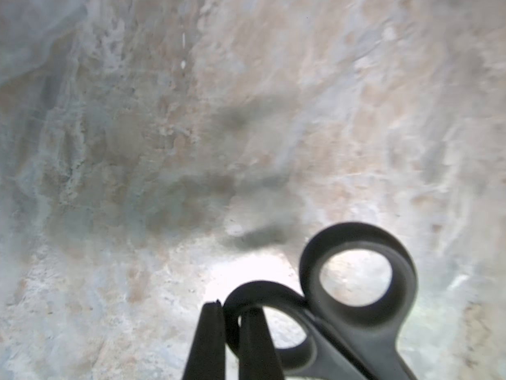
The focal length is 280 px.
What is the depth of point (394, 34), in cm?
11.4
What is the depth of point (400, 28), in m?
0.114
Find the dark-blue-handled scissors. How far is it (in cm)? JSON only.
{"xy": [347, 353], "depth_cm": 9.5}
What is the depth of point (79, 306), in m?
0.126
